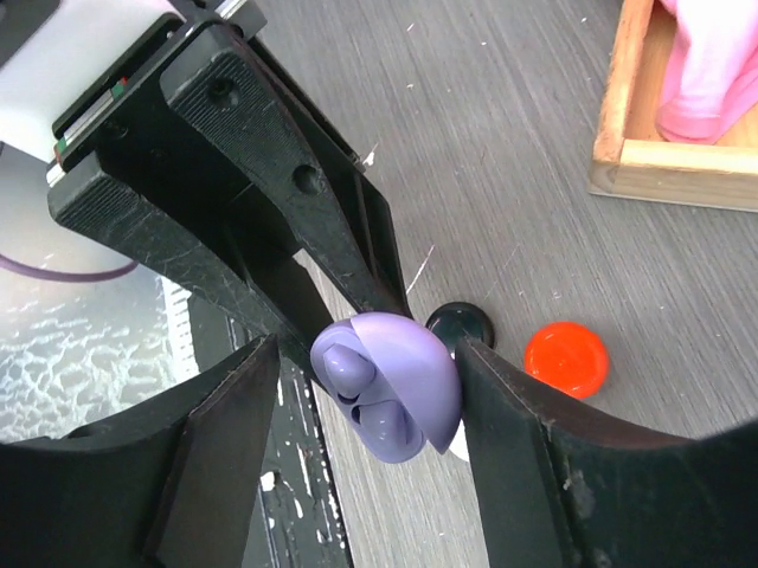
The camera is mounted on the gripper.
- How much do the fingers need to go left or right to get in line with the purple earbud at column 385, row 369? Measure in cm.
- 0.6cm to the right.
